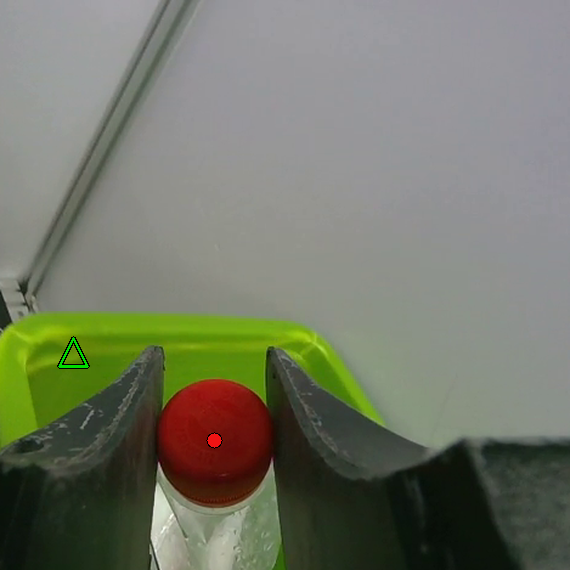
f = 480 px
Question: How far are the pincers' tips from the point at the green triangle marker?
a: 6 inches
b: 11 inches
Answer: a

